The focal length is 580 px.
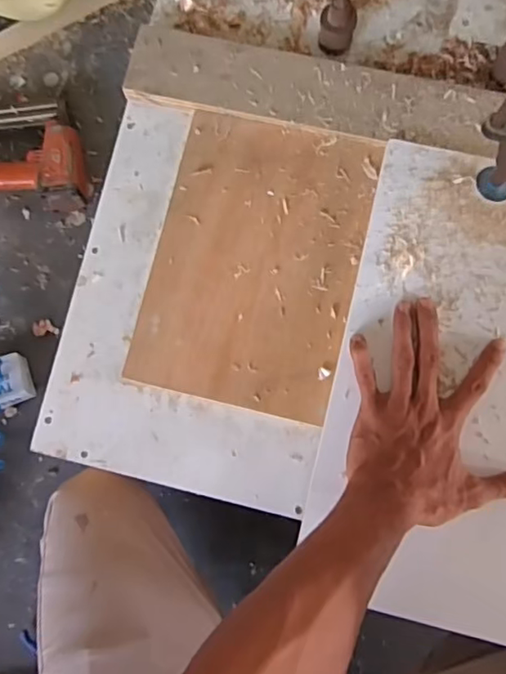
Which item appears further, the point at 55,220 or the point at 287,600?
the point at 55,220

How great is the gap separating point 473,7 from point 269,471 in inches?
19.54

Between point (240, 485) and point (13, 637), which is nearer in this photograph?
point (240, 485)

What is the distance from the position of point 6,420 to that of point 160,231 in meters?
0.376

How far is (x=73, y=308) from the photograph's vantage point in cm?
56.9

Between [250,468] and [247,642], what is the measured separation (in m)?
0.222

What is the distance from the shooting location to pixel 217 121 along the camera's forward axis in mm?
578

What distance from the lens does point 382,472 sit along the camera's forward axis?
468 mm

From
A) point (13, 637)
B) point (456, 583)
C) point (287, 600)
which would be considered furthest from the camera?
point (13, 637)

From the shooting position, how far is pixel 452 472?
474mm

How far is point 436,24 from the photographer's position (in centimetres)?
59.5

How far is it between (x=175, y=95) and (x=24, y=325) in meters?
0.394

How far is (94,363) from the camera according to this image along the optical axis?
0.558 meters

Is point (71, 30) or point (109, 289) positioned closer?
point (109, 289)

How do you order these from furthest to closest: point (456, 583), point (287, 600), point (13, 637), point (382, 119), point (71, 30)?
point (71, 30) > point (13, 637) > point (382, 119) > point (456, 583) > point (287, 600)

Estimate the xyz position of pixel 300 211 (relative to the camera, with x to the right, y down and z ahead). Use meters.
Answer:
(0.045, -0.121, 0.563)

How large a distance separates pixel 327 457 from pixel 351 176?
26.8 cm

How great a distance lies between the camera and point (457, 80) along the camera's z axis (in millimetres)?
579

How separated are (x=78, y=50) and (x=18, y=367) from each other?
0.471 m

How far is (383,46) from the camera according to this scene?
0.594 metres

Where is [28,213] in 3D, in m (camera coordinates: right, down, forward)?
(-0.314, -0.172, 0.809)

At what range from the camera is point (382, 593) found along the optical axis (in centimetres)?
50.7

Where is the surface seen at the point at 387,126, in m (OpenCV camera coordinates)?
(0.129, -0.201, 0.563)
